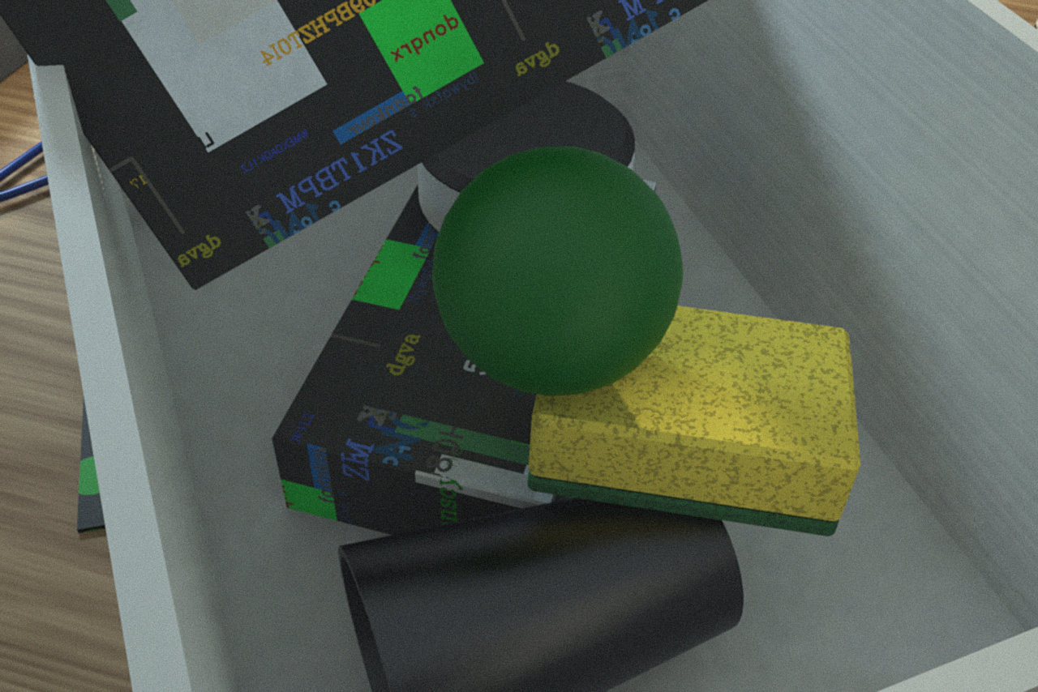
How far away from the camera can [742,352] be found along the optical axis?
0.321 m

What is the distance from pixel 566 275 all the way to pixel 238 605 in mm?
176

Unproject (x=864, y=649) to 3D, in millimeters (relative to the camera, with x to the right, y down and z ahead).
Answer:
(112, 99, 353)

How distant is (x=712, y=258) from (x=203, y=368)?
0.223 m

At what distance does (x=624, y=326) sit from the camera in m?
0.267

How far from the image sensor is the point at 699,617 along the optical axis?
310 millimetres

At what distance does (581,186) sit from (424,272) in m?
0.157

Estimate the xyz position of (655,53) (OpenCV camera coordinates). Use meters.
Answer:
(0.063, -0.135, 0.502)

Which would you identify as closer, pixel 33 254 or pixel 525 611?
pixel 525 611

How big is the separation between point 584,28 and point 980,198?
0.133 meters

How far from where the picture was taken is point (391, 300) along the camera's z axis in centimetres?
40.2

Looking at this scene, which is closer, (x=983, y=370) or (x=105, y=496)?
(x=105, y=496)

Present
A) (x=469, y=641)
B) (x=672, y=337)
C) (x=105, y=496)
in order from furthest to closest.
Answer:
(x=672, y=337) > (x=469, y=641) > (x=105, y=496)

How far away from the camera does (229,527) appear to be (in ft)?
1.244

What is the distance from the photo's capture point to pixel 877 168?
0.371 m

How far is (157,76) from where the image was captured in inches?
11.04

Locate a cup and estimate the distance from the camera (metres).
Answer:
(539, 598), 0.292 metres

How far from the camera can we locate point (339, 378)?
1.228 ft
